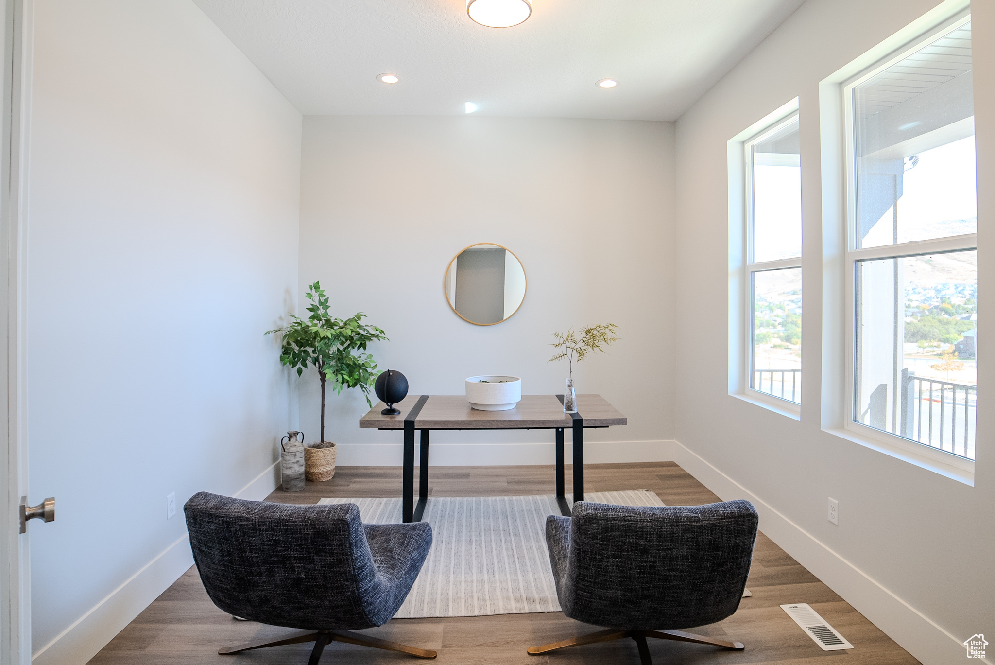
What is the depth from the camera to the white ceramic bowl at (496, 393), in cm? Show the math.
Edge pixels: (465, 393), (521, 393)
Actual size across the view ≈ 30.0 cm
Size in the image = 521 - 465 = 56 px
Focal length ≈ 530 px
Depth = focal length × actual size / size in the image = 530 × 30.0 / 56 = 283.9 cm
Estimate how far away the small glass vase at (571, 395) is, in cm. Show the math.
Edge pixels: (568, 378), (571, 413)
Actual size across the view ≈ 19.2 cm
Size in the image = √((571 - 568)² + (413 - 378)²) = 35 px
Depth = focal length × actual size / size in the image = 530 × 19.2 / 35 = 290.7 cm
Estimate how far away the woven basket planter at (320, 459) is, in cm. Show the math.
Edge pixels: (320, 442), (320, 481)
Actual size across the view ≈ 28.1 cm
Size in the image = 481 - 442 = 39 px
Depth = focal length × actual size / size in the image = 530 × 28.1 / 39 = 381.9 cm
